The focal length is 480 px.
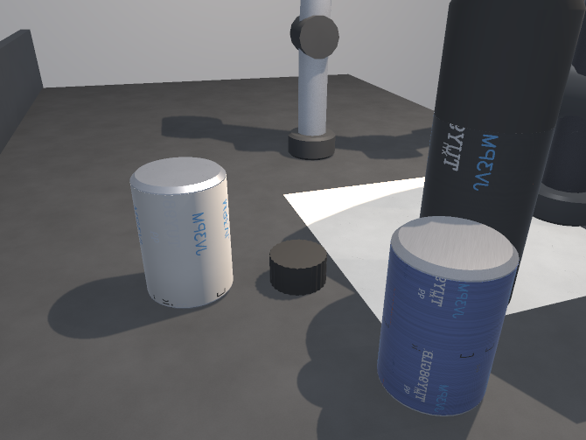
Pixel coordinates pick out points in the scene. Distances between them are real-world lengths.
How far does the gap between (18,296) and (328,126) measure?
0.622 metres

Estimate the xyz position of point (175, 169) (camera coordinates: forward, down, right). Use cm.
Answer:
(38.7, -4.0, -9.3)

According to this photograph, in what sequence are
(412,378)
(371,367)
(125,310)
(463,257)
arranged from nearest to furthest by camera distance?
(463,257)
(412,378)
(371,367)
(125,310)

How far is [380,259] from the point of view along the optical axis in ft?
1.558

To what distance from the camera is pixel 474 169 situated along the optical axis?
34.3cm

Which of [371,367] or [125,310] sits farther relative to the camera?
[125,310]

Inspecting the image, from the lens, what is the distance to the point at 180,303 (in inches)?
15.61

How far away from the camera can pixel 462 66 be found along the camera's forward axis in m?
0.326

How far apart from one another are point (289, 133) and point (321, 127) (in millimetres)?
51

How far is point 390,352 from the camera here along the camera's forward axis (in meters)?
0.303

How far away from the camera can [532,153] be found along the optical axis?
334 millimetres

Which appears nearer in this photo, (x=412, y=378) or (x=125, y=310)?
(x=412, y=378)

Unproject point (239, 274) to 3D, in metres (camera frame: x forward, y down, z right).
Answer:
(0.451, 0.051, -0.050)

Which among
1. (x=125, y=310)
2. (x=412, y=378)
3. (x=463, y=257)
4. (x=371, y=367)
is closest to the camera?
(x=463, y=257)

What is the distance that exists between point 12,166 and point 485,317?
68.4cm

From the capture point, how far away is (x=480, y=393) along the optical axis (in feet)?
0.985

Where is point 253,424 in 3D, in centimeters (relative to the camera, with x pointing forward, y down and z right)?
(29.8, 12.7, -2.5)

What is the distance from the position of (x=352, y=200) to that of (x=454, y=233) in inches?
12.31

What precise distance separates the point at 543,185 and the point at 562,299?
0.621 feet

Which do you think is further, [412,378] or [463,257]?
[412,378]

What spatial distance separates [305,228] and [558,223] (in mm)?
290

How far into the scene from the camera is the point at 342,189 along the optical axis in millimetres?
634

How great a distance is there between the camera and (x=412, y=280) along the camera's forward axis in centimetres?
26.8
